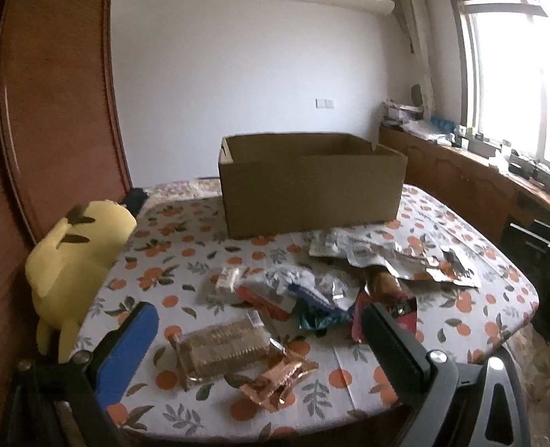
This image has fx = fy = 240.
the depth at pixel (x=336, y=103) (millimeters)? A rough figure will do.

2001 millimeters or so.

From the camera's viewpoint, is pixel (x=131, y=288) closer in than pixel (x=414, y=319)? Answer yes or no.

No

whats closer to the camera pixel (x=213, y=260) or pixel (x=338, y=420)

Pixel (x=338, y=420) sits closer.

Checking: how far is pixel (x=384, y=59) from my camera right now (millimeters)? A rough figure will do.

Around 1811 millimeters.

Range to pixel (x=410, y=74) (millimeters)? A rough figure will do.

1890 millimeters.

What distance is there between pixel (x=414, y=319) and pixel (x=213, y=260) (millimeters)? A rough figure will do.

It comes to 269 millimeters.

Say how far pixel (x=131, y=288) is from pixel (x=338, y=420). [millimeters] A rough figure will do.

Best guess: 289 millimeters.

